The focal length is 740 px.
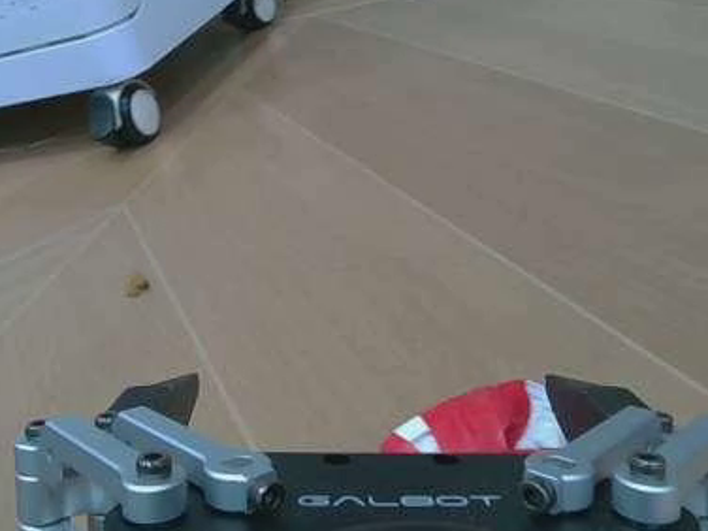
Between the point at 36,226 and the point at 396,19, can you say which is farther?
the point at 396,19

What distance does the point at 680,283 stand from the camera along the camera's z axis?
0.996 ft

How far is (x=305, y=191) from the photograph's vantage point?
18.31 inches

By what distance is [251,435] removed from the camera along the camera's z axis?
0.992 feet

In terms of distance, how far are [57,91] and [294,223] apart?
0.968 feet

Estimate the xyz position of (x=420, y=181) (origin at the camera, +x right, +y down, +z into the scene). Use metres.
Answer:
(0.039, -0.050, 0.432)

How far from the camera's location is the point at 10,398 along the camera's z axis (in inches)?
14.66

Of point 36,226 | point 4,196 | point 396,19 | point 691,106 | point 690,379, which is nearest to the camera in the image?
point 690,379

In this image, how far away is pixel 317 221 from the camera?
0.431m

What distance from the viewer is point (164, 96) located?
71.8 cm

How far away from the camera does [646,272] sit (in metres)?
0.314

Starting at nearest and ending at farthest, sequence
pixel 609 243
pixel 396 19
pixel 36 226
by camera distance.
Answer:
pixel 609 243 < pixel 36 226 < pixel 396 19

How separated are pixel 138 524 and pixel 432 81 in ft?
1.566

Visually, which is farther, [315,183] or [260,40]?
[260,40]

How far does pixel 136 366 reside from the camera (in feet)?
1.196

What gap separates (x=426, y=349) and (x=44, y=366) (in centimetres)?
20.7

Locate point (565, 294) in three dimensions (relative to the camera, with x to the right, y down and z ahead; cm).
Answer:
(9.0, 1.2, 31.8)

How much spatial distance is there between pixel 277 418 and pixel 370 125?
10.77 inches

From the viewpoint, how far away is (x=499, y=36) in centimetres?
59.0

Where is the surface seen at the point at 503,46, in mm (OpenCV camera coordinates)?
(118, -173, 573)

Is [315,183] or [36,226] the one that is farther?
[36,226]

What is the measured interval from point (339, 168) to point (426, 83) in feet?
0.413

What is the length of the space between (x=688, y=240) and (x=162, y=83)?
58.2cm
